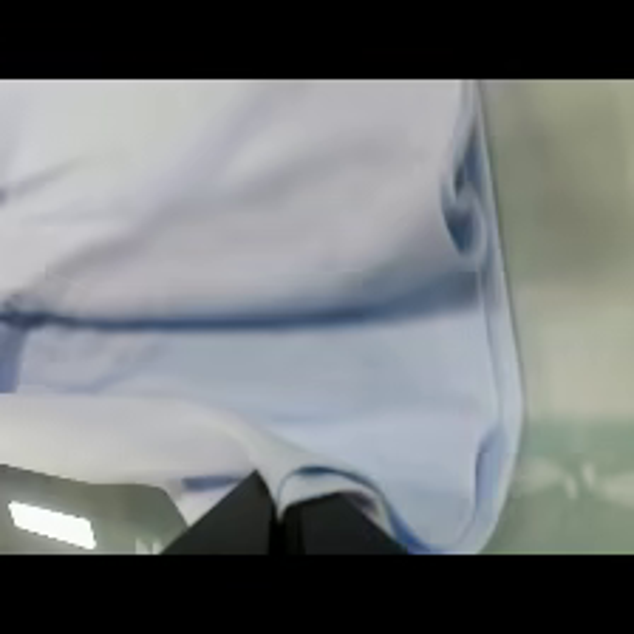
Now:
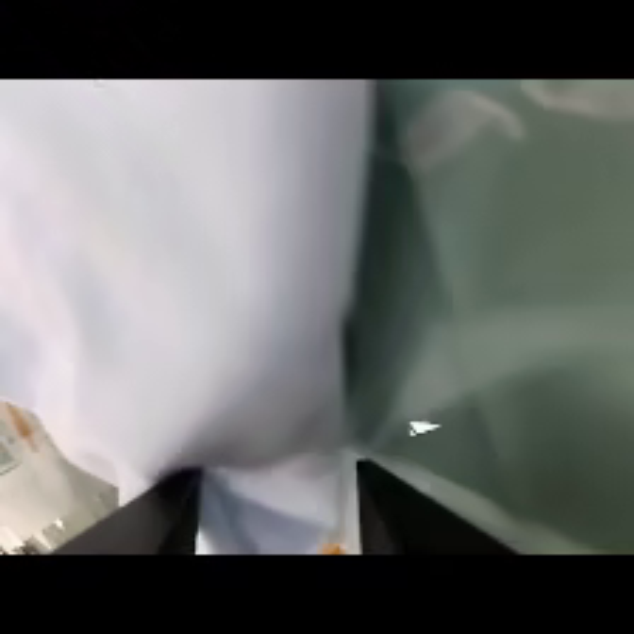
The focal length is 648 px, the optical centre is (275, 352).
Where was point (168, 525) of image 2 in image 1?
on the gripper
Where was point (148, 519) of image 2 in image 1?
on the gripper
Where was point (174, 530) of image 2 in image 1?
on the gripper
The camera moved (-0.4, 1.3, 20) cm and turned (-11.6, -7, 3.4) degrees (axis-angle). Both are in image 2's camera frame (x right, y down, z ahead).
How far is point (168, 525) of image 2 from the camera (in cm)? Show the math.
Same point in image 1: it moves with the camera, so can't triangulate
Depth by eye ≈ 14.8 cm
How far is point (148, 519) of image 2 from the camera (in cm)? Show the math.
Same point in image 1: it moves with the camera, so can't triangulate
Depth by eye ≈ 14.7 cm
